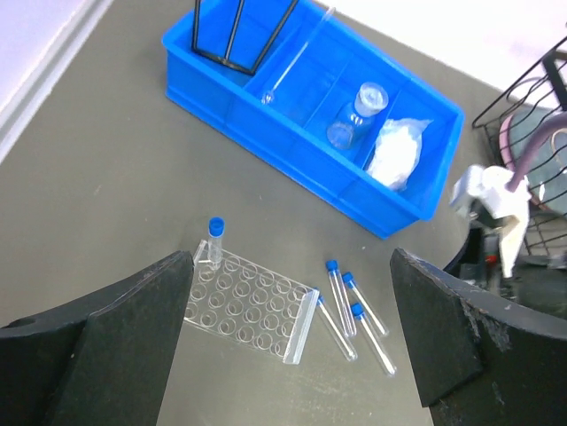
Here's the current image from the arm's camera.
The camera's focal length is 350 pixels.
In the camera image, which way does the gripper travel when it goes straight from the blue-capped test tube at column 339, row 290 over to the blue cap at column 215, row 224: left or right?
left

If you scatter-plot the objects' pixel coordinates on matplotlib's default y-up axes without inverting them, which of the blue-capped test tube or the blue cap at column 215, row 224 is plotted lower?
the blue cap

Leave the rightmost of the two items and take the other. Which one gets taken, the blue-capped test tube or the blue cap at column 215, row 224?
the blue cap

